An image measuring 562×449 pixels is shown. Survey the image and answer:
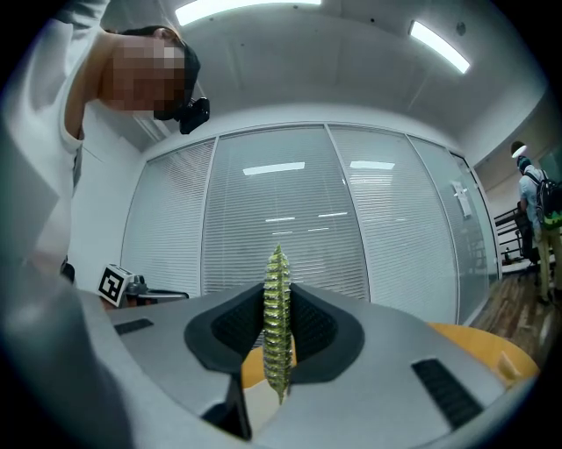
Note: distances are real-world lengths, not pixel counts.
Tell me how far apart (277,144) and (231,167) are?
0.445 meters

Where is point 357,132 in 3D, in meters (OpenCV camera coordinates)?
(0.791, -0.889, 1.099)

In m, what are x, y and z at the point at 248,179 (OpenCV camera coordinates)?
(-0.246, -0.308, 0.972)

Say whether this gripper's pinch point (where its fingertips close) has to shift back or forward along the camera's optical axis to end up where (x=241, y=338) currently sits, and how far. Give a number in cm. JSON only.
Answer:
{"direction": "back", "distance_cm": 4.2}

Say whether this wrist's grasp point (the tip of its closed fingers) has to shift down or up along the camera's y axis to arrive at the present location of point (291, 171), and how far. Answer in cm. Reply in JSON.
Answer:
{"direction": "up", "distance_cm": 41.9}

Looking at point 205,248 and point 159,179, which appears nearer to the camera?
point 205,248

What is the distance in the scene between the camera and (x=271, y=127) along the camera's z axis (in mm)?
1127

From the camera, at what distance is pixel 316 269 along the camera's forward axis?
75.7 cm

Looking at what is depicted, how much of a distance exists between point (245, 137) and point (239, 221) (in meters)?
0.841

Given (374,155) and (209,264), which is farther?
(374,155)

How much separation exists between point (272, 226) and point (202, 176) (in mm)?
757

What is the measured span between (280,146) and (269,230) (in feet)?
2.429

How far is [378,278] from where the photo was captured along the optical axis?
0.695 m

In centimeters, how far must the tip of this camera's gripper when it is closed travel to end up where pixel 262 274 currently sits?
72.9

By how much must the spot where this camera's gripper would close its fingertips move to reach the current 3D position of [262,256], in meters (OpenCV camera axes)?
(-0.101, 0.176, 0.694)

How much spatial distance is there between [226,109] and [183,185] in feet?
3.826

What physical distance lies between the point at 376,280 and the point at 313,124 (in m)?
1.423

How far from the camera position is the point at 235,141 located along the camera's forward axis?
1.116 m

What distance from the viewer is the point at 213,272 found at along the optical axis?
31.00 inches

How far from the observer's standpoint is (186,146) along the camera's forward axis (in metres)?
1.157

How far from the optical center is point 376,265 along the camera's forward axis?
28.42 inches

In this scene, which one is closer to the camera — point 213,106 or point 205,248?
point 205,248

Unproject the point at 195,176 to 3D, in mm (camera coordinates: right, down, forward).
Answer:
(-744, -377, 1017)

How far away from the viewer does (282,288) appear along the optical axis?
0.087 metres

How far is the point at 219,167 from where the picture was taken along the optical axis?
103.1 centimetres

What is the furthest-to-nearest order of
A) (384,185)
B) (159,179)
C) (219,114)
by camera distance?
(219,114), (159,179), (384,185)

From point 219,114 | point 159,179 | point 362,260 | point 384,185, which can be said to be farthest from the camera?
point 219,114
